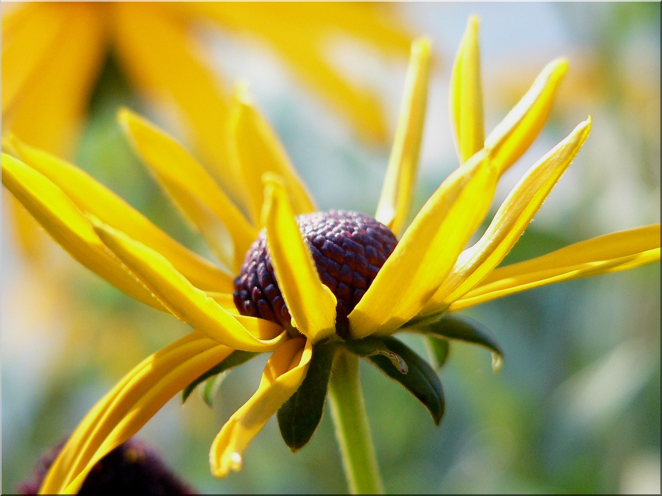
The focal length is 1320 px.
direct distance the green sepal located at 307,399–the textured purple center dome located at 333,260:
0.6 in.
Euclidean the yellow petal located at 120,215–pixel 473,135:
1.4 in.
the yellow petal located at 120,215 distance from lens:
4.9 in.
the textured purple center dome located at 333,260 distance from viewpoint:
4.6 in.
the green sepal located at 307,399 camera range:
4.1 in.
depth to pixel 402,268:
4.0 in.
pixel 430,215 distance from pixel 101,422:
1.3 in.
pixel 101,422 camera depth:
4.2 in.
